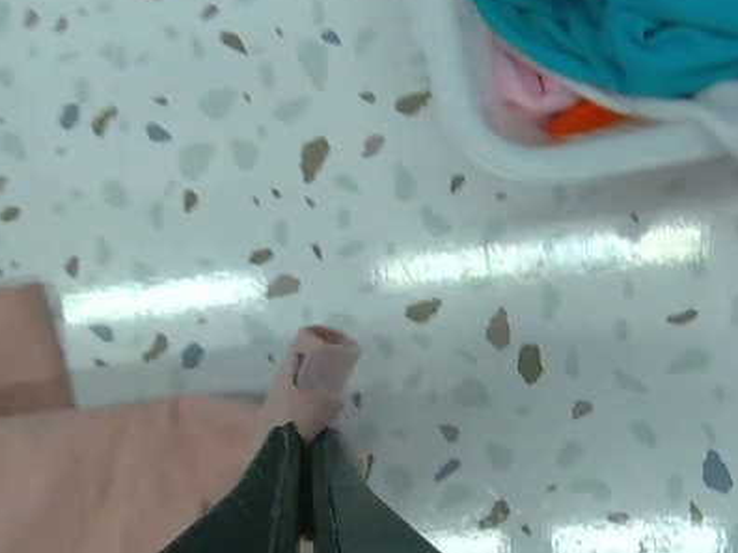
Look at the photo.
The distance separating the surface at column 686, row 62 and the surface at column 382, row 242 is roughly 169 mm.
The distance separating the surface at column 68, row 460 and the surface at column 345, row 481 is roughly 295 mm.
The distance separating the surface at column 694, row 226 and the surface at column 230, row 526 is roughly 333 mm.
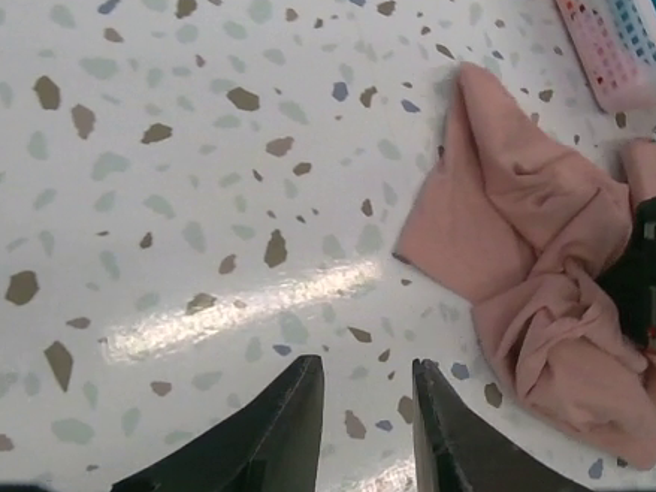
The distance separating the surface at column 395, row 247 and the surface at column 41, row 301 is roughly 218 mm.
The distance separating the surface at column 59, row 192 and the surface at column 471, row 437 is roughly 313 mm.
The distance separating the surface at column 484, row 60 and the surface at column 227, row 186 is roughly 248 mm.
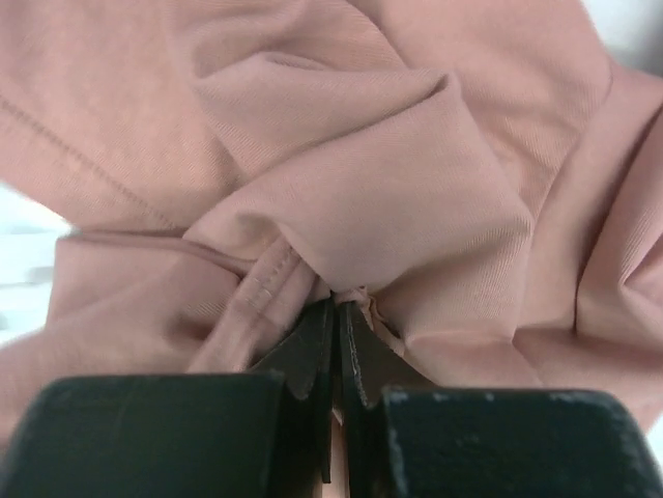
The distance separating the surface at column 576, row 238 and the surface at column 128, row 304 is roughly 151 mm.
The distance separating the surface at column 487, row 148 and the surface at column 552, row 419 is roughly 95 mm.
The distance separating the surface at column 638, row 22 and the surface at column 176, row 274 is roughly 157 mm.
